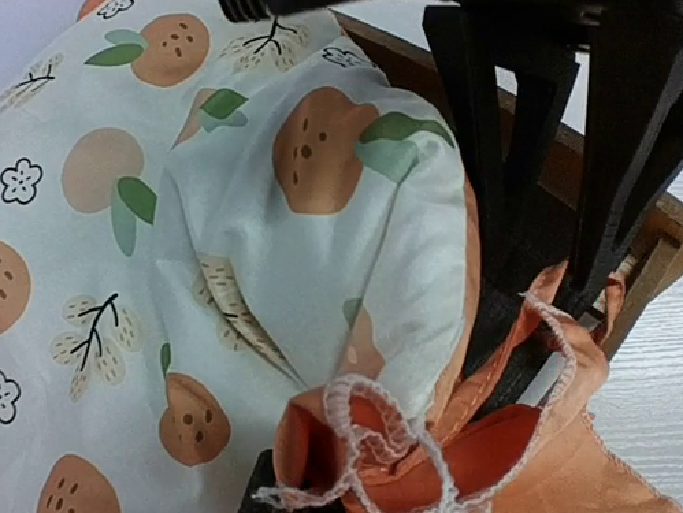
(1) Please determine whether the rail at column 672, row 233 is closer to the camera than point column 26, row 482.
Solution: no
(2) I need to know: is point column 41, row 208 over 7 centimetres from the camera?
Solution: yes
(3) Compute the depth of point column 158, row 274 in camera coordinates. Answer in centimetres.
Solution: 15.6 centimetres
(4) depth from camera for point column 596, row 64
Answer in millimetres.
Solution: 88 millimetres
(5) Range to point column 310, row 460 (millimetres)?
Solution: 77 millimetres
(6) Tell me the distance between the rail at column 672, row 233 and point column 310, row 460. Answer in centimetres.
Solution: 15.4 centimetres
